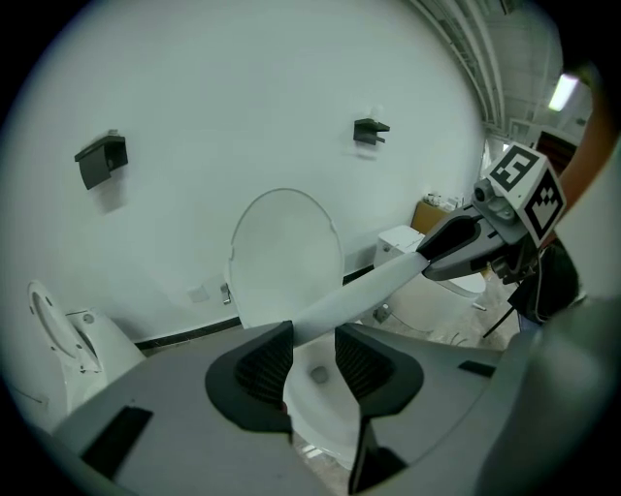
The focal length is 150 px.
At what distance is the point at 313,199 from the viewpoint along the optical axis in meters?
0.382

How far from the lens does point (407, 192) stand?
1.022 metres

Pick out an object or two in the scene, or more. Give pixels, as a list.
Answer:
- white bar [379, 286]

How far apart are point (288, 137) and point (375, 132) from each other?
50.2 centimetres

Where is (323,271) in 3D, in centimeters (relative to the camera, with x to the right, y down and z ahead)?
(3.4, 7.2, 47.1)

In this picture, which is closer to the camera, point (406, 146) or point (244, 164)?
point (244, 164)

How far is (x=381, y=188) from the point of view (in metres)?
0.875

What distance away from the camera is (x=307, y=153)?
57.0 cm

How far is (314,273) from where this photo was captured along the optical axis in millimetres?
458

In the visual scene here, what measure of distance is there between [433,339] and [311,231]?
1.077 metres

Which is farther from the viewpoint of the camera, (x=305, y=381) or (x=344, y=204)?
(x=344, y=204)

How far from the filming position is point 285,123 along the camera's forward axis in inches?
18.30

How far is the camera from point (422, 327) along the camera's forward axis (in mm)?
772

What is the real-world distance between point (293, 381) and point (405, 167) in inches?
56.35

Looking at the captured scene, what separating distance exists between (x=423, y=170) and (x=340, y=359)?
1518mm

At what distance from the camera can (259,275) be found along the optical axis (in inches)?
14.60

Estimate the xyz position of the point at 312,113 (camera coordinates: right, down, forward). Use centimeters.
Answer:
(-0.1, -57.0, 48.4)
